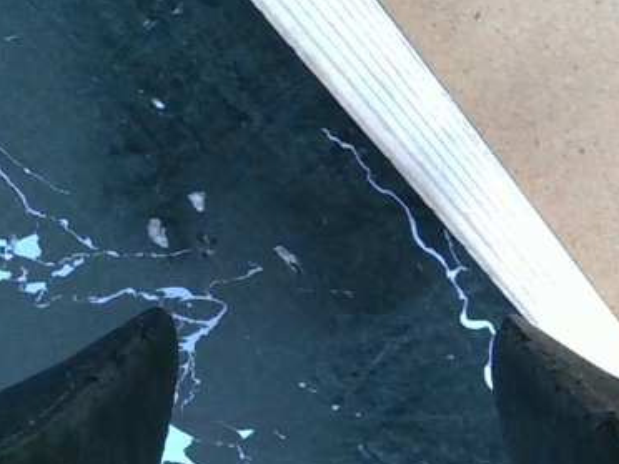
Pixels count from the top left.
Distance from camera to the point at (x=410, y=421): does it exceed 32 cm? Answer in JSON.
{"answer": false}
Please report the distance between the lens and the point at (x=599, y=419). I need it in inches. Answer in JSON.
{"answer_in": 3.4}
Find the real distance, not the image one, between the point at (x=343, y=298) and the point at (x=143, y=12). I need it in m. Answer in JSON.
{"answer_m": 0.077}
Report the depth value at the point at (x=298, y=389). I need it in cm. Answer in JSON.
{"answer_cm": 18.4}
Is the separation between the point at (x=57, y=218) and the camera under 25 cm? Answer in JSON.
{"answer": true}
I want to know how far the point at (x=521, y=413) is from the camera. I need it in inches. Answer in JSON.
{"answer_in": 4.9}
